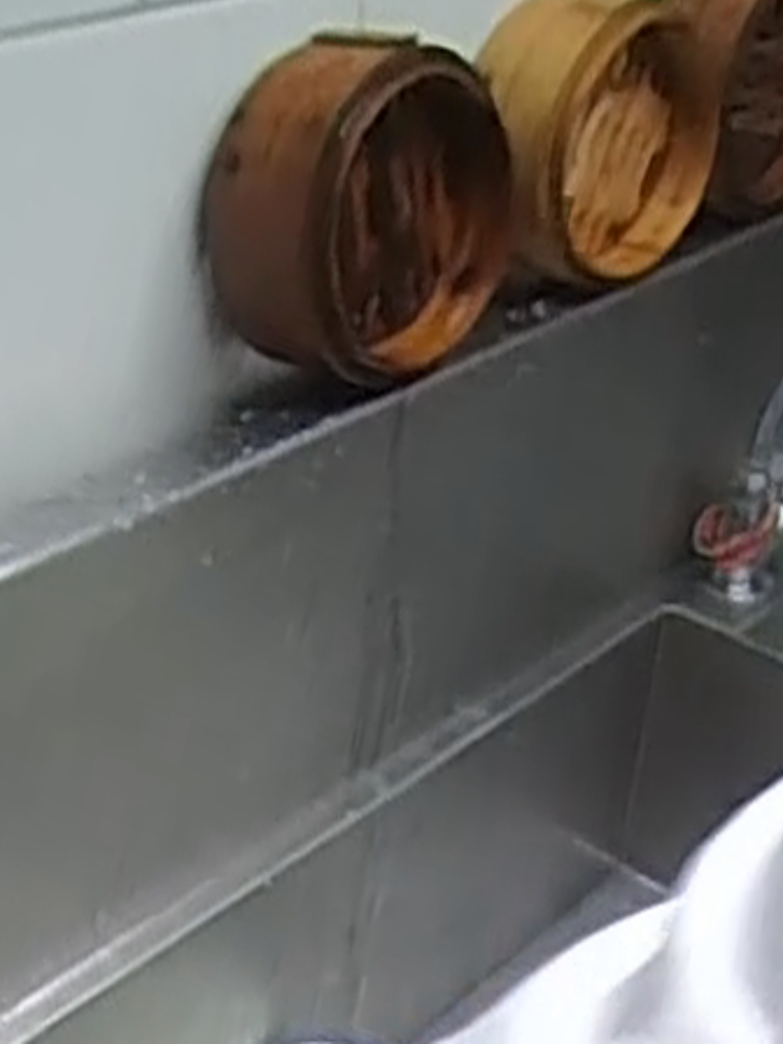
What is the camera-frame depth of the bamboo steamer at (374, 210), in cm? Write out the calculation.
Edges: (362, 32), (362, 386)
Real size parallel to the image plane: about 15.8 cm
Size in the image = 386 - 32 = 354 px
Focal length: about 1780 px
Depth = focal length * real size / size in the image = 1780 * 15.8 / 354 = 79.4 cm
